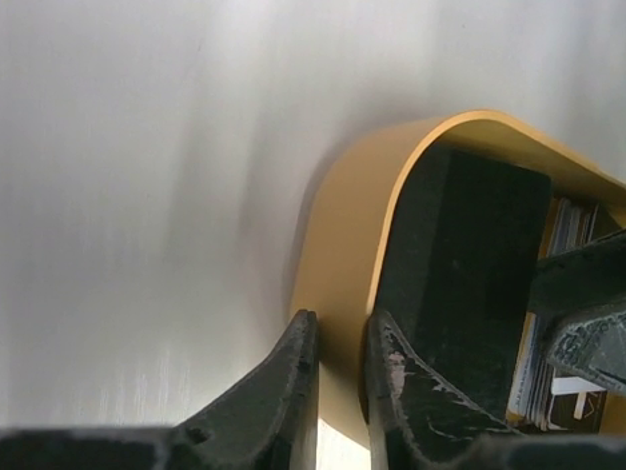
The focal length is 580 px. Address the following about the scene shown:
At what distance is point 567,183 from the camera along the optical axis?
0.645 feet

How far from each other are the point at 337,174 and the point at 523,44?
0.12 metres

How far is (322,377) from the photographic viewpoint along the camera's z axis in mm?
148

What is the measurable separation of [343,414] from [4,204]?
0.09m

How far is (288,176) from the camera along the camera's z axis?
0.17 metres

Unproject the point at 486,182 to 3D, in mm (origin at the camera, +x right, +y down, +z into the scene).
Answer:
(54, -16, 175)

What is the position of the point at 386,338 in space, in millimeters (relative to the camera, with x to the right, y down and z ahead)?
(15, 21, 117)

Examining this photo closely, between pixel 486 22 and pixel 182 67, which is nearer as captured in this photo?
pixel 182 67

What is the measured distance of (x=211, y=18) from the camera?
15.7cm

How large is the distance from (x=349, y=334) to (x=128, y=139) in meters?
0.07

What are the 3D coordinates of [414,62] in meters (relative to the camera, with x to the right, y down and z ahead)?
(0.035, -0.058, 0.195)

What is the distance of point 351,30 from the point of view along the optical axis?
0.18 meters

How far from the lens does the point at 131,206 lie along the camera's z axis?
0.485 ft

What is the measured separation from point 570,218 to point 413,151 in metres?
0.10

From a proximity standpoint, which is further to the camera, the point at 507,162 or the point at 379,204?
the point at 507,162

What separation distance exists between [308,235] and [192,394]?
2.12 inches

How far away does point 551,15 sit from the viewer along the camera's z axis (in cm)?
23.2

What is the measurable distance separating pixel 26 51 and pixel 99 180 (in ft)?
0.11

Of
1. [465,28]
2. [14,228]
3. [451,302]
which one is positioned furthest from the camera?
[465,28]

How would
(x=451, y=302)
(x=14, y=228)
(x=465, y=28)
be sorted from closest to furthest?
(x=14, y=228) < (x=451, y=302) < (x=465, y=28)

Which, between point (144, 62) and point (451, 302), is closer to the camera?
point (144, 62)

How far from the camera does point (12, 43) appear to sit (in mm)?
133

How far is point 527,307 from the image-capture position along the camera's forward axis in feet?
0.60
